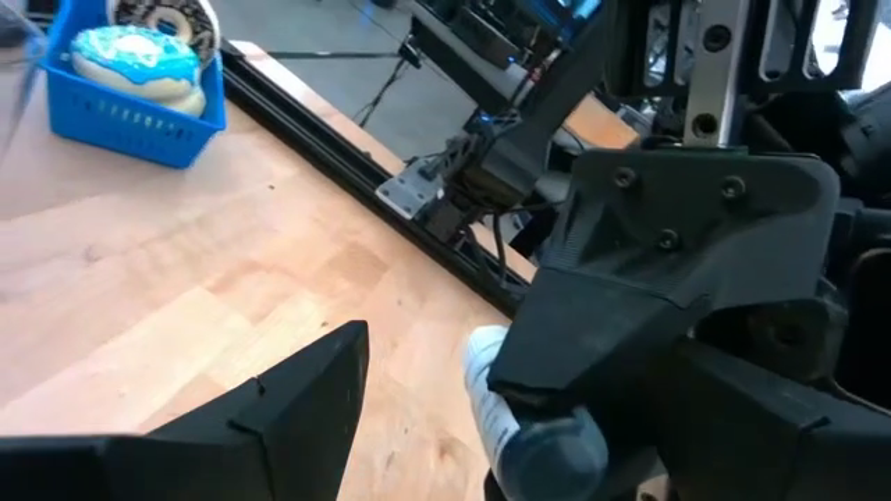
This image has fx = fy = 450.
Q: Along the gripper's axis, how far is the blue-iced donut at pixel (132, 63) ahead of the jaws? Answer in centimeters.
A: 24.9cm
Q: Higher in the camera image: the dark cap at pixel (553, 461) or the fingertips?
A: the fingertips
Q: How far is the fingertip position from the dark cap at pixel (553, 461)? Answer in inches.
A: 1.5in
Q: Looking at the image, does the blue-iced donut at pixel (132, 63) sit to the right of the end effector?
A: no
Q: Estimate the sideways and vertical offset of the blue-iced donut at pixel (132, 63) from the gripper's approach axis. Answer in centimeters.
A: left 23.7cm, then up 7.5cm
